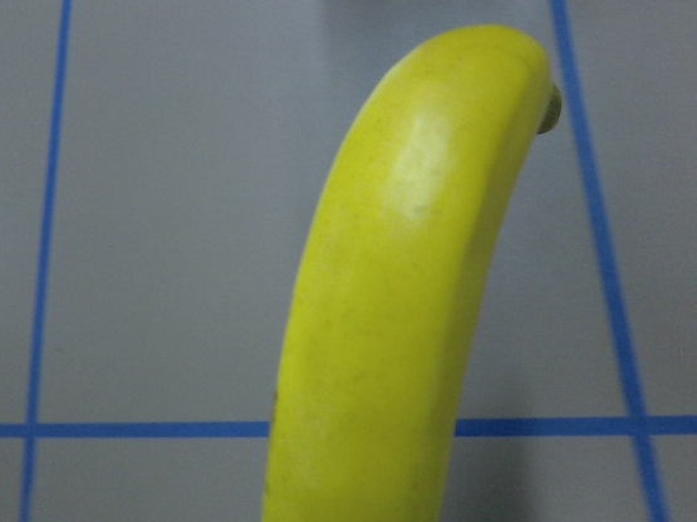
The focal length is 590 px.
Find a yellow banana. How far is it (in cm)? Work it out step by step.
Position in the image: (390, 280)
Edge pixels: (301, 262), (478, 313)
Apparent size = √((478 − 301)² + (313 − 262)²) = 184 px
Real size ≈ 3.8 cm
Depth = focal length × real size ÷ apparent size = 590 × 3.8 ÷ 184 = 12.2 cm
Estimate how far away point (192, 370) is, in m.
0.407
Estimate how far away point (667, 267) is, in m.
0.342
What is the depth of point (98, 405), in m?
0.420
